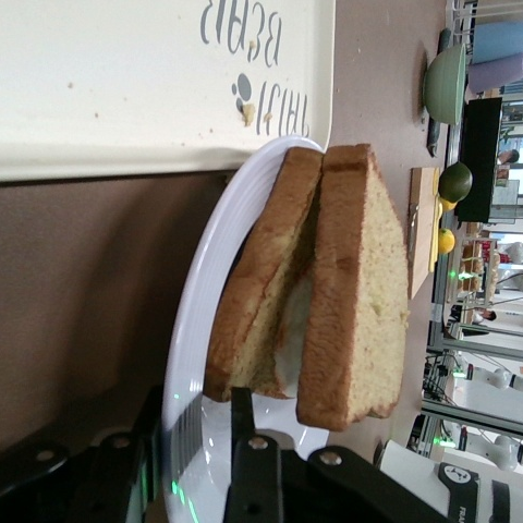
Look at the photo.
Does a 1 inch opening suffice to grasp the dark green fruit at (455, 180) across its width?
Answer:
no
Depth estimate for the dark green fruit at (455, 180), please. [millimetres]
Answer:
I'd estimate 892 millimetres.
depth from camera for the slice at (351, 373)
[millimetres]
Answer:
154 millimetres.
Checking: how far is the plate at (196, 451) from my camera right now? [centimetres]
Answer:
Looks like 15.2 centimetres.
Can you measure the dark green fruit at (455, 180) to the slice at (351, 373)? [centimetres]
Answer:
Roughly 88.8 centimetres in a straight line.
